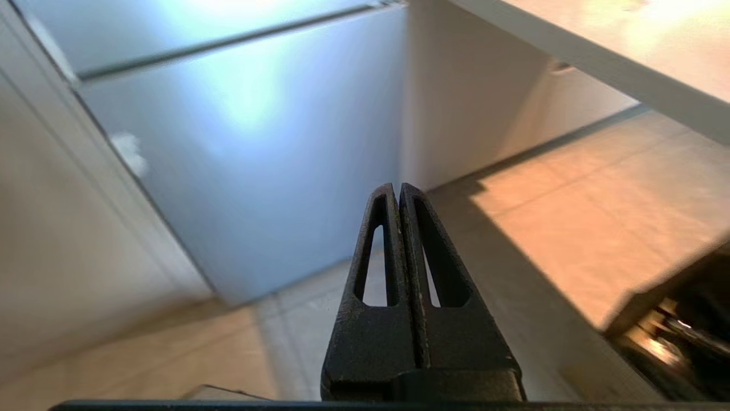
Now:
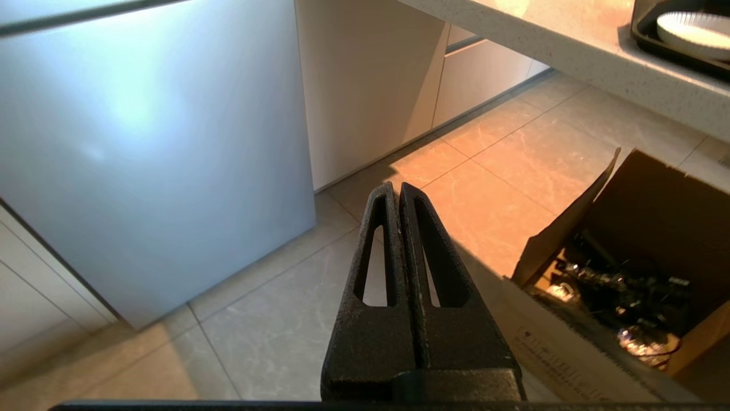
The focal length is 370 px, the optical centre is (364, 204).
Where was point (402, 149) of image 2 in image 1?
[495, 165]
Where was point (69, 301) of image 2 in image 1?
[180, 274]
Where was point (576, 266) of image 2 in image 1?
[689, 326]
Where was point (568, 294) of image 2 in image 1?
[673, 356]
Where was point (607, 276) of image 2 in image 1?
[726, 345]
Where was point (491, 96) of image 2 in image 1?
[603, 115]
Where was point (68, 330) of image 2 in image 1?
[177, 299]
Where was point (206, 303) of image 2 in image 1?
[291, 295]
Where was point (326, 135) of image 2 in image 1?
[419, 148]
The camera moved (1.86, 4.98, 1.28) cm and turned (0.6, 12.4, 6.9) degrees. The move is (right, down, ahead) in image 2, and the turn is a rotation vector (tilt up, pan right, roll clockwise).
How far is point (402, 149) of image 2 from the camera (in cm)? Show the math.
Same point in image 1: (495, 165)
Lens distortion: small
With the camera's turn undone = (495, 165) rotated by (-0.6, -12.4, -6.9) degrees = (405, 161)
Disparity in y = 161 − 149 = 12 px
Pixels from centre = 161 − 204 = -43 px
Depth = (focal length × move down − pixels from centre × move ahead) ÷ disparity = (370 × 4.98 − (-43) × 1.28) ÷ 12 = (1842.6 − (-55.04)) ÷ 12 = 1897.64 ÷ 12 = 158.1 cm
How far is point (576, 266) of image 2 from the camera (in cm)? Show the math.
Same point in image 1: (689, 326)
Lens distortion: small
With the camera's turn undone = (689, 326) rotated by (-0.6, -12.4, -6.9) degrees = (579, 282)
Disparity in y = 282 − 266 = 16 px
Pixels from centre = 282 − 204 = 78 px
Depth = (focal length × move down − pixels from centre × move ahead) ÷ disparity = (370 × 4.98 − 78 × 1.28) ÷ 16 = (1842.6 − 99.84) ÷ 16 = 1742.76 ÷ 16 = 108.9 cm
